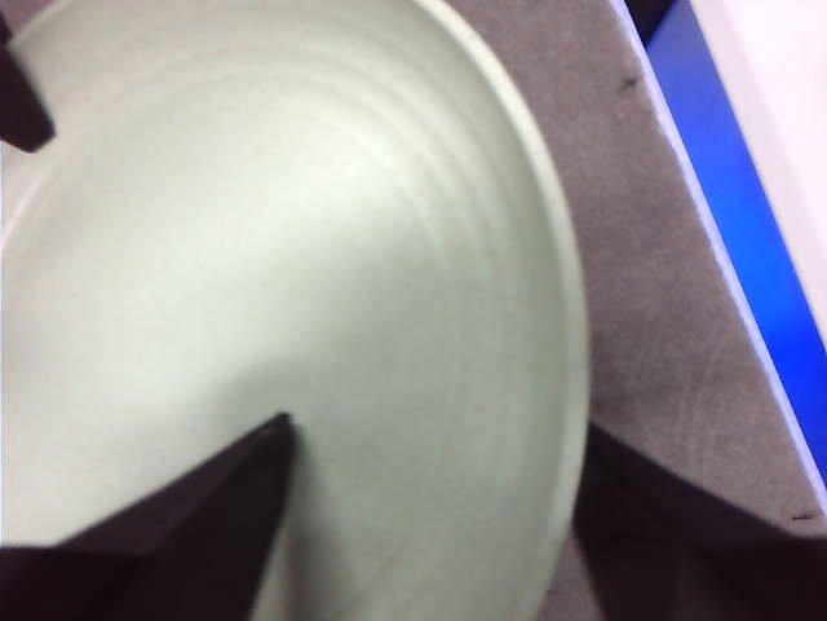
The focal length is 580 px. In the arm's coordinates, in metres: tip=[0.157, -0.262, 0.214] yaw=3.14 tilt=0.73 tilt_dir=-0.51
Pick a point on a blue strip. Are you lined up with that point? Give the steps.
Blue strip: at (737, 194)
Going straight down, the gripper lands at: (423, 429)
Offset right in the image ≈ 0.025 m
Offset up in the image ≈ 0.076 m
Image right, in the arm's axes = (cos(yaw), sin(yaw)) = (cos(3.14), sin(3.14)) = (-1.000, 0.002)
Image up, in the arm's axes = (-sin(yaw), cos(yaw)) = (-0.002, -1.000)
Move = offset right * image right + offset up * image up = 0.025 * (-1.000, 0.002) + 0.076 * (-0.002, -1.000) = (-0.025, -0.076) m
Goal = tip + move = (0.157, -0.262) + (-0.025, -0.076) = (0.132, -0.338) m
Length of the move = sqrt((-0.025)^2 + (-0.076)^2) = 0.080 m
Lined up (within 0.02 m)? 0.080 >= 0.02, so no
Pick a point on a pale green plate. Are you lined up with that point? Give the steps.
Pale green plate: at (299, 259)
Going straight down, the gripper lands at: (423, 429)
Offset right in the image ≈ -0.026 m
Offset up in the image ≈ 0.039 m
Image right, in the arm's axes = (cos(yaw), sin(yaw)) = (cos(3.14), sin(3.14)) = (-1.000, 0.002)
Image up, in the arm's axes = (-sin(yaw), cos(yaw)) = (-0.002, -1.000)
Move = offset right * image right + offset up * image up = -0.026 * (-1.000, 0.002) + 0.039 * (-0.002, -1.000) = (0.026, -0.039) m
Goal = tip + move = (0.157, -0.262) + (0.026, -0.039) = (0.183, -0.301) m
Length of the move = sqrt(0.026^2 + (-0.039)^2) = 0.047 m
Lined up (within 0.02 m)? 0.047 >= 0.02, so no
